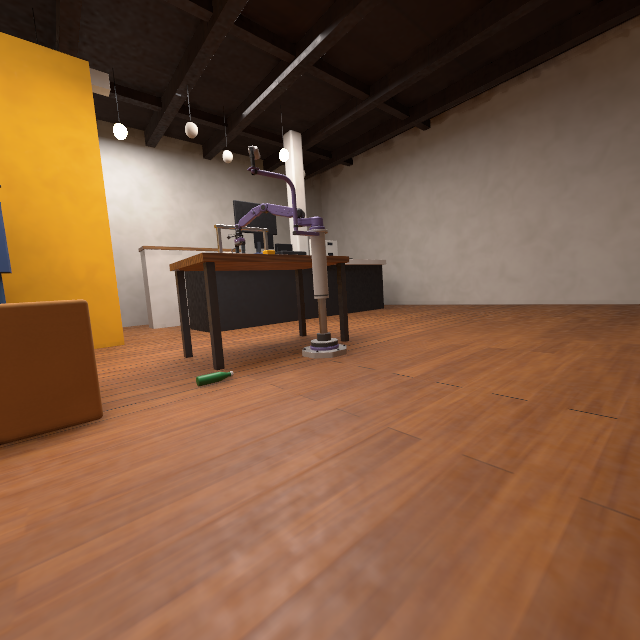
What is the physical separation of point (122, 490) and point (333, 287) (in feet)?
17.10

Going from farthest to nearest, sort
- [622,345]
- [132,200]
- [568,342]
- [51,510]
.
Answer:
[132,200] → [568,342] → [622,345] → [51,510]

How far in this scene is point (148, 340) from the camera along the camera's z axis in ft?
13.30

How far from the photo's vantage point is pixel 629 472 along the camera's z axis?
0.82 metres

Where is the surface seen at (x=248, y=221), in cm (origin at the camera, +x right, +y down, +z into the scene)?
(-57.8, -79.7, 252.1)

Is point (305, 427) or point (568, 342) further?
point (568, 342)

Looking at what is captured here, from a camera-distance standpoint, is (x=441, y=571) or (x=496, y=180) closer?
(x=441, y=571)

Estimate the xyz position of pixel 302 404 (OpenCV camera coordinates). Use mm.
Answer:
(-81, 393, 1451)

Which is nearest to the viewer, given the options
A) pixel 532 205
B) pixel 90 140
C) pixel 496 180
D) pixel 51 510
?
pixel 51 510

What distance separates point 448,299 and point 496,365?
5.32m

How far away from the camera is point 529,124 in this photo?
17.688ft

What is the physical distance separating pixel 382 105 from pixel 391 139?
1.84m

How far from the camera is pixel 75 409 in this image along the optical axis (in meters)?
1.36

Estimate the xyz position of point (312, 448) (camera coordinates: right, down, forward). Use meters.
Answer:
(-0.025, 0.431, 1.045)

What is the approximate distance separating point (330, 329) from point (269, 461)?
3.05 metres

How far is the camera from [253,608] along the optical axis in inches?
20.79

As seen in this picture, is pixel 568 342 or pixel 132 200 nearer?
pixel 568 342

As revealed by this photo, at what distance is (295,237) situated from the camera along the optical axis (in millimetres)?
6618

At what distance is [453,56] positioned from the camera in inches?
175.28

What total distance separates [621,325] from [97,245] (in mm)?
5534

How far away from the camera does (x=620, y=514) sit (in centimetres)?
68.0

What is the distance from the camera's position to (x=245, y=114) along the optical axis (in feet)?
18.46

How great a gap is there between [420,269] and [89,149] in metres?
6.27
